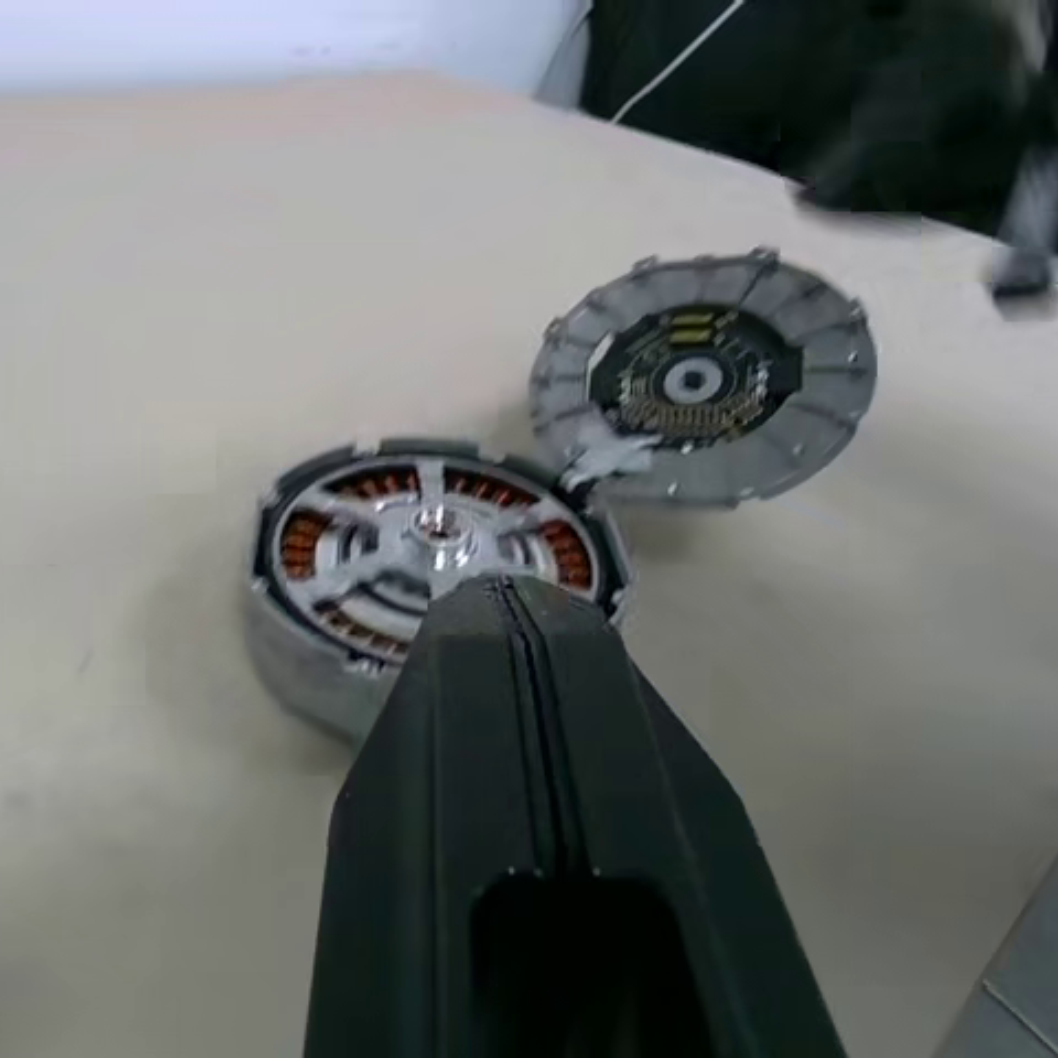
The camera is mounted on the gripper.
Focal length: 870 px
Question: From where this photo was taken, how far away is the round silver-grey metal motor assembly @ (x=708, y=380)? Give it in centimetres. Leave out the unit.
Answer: 23.8

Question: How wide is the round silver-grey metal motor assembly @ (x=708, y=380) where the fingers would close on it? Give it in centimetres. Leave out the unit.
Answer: 9.2

